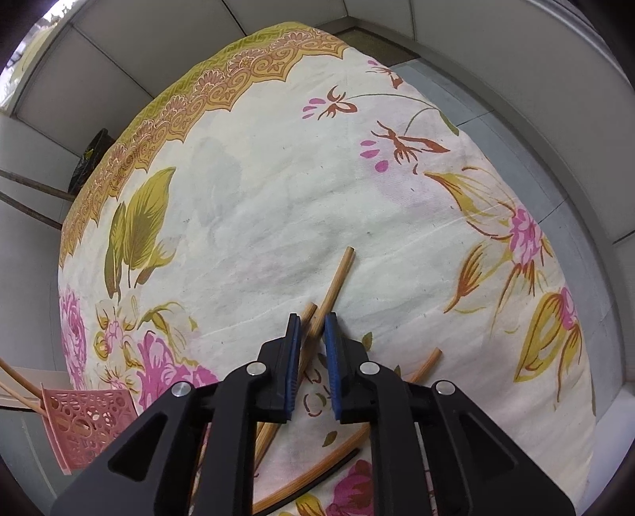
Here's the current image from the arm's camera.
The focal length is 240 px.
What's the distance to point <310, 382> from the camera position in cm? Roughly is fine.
12 cm

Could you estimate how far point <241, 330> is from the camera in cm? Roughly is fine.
14 cm

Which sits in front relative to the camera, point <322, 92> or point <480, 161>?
point <480, 161>

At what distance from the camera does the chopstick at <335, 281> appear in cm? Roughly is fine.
13 cm

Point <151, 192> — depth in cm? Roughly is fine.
20 cm

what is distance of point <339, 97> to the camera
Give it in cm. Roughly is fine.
16 cm

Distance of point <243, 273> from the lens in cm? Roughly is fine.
15 cm

